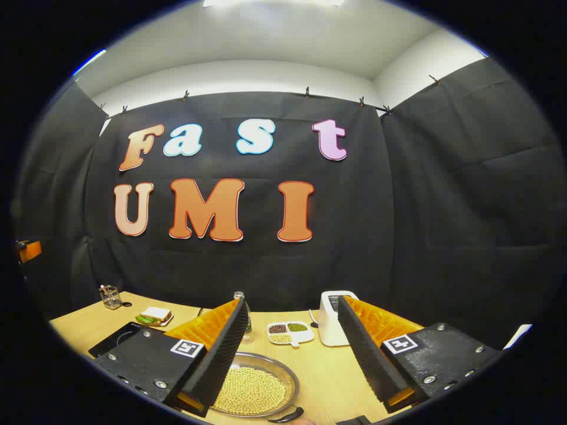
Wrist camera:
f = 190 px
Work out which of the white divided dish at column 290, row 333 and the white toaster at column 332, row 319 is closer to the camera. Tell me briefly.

The closer one is the white toaster.

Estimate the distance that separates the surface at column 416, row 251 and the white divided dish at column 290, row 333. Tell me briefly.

Best guess: 65.2 centimetres.

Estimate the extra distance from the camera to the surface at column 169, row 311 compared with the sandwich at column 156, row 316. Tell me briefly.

Looks like 7.1 centimetres.

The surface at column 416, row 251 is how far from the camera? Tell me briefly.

It's roughly 67.4 centimetres from the lens.

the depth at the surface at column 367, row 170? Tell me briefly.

Around 87.2 centimetres.

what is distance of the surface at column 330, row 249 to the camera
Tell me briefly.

Roughly 81.8 centimetres.

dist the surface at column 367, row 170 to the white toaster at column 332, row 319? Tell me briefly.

Around 78.6 centimetres, point to point.

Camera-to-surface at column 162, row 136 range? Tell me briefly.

The surface at column 162, row 136 sits about 79.2 centimetres away.

